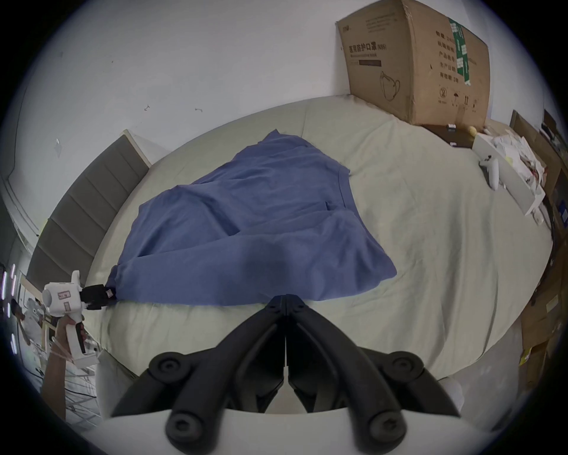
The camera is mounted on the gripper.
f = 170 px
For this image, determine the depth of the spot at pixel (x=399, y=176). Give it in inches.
10.4 inches
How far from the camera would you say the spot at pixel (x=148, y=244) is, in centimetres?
33.0 centimetres
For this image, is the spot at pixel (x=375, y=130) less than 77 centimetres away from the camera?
yes
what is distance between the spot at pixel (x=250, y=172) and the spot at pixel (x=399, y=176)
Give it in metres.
0.317 metres
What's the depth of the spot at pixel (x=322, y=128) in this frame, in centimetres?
45.7 centimetres
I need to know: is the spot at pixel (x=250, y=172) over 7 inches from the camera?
yes
